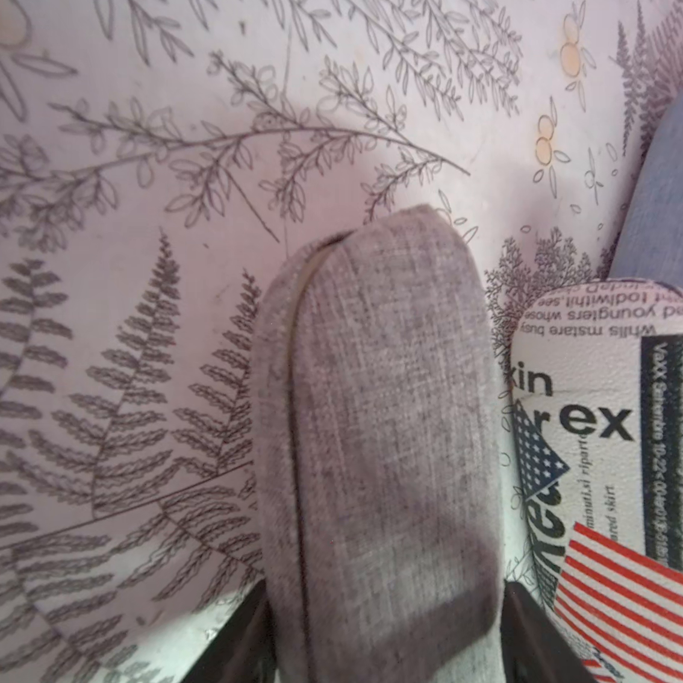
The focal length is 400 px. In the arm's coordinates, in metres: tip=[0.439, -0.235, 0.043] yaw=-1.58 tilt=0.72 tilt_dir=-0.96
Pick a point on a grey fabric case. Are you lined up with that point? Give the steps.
Grey fabric case: pixel (374, 373)
Going straight down, the gripper lands at: (402, 593)
Gap right in the picture ≈ -0.011 m
Gap up in the picture ≈ 0.050 m
Picture right, in the arm's axes = (cos(yaw), sin(yaw)) = (cos(-1.58), sin(-1.58)) = (-0.009, -1.000)
Picture up, in the arm's axes = (-sin(yaw), cos(yaw)) = (1.000, -0.009)
Move = gap right × picture right + gap up × picture up = -0.011 × (-0.009, -1.000) + 0.050 × (1.000, -0.009) = (0.050, 0.011) m
Goal = tip + move = (0.439, -0.235) + (0.050, 0.011) = (0.489, -0.224) m
Distance to move = √(0.050² + 0.011²) = 0.051 m
Lined up (within 0.02 m)? 0.051 ≥ 0.02, so no
